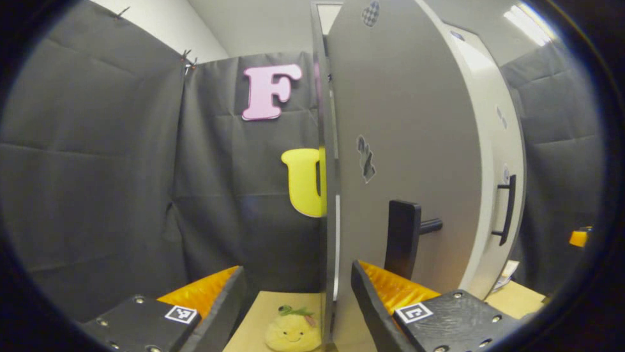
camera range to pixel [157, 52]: 62 centimeters.
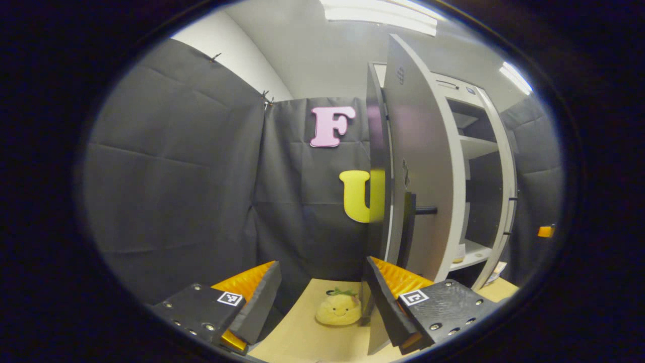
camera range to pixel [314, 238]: 94 centimeters.
